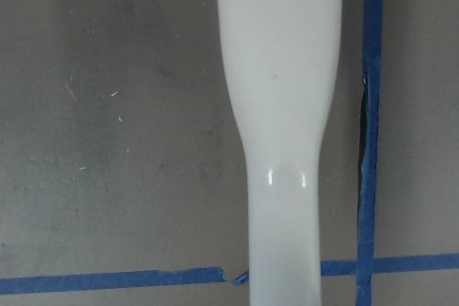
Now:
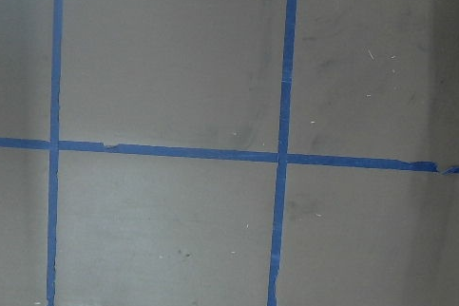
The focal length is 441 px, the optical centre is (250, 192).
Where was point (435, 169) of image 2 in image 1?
[221, 278]
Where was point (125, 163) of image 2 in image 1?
out of view
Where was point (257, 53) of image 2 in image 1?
out of view
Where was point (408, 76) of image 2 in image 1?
[148, 127]
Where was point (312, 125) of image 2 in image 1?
out of view
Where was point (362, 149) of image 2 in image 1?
[91, 260]
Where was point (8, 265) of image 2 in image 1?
out of view
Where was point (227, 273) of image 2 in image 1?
out of view
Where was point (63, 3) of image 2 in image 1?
out of view
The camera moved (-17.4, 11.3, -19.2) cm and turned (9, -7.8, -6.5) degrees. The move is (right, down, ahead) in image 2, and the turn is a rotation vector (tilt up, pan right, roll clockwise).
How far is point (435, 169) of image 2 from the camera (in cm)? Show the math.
In image 1: (221, 278)
Lens distortion: small
Without the rotation = (221, 278) rotated by (-9, 7.8, 6.5) degrees = (267, 352)
Parallax in y = 352 − 169 = 183 px
Pixels from centre = 352 − 192 = 160 px
Depth = (focal length × move down − pixels from centre × move ahead) ÷ parallax = (441 × 11.3 − 160 × (-19.2)) ÷ 183 = (4983.3 − (-3072)) ÷ 183 = 8055.3 ÷ 183 = 44.0 cm
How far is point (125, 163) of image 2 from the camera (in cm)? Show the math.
In image 1: out of view, so can't triangulate
Depth ≈ 46.8 cm
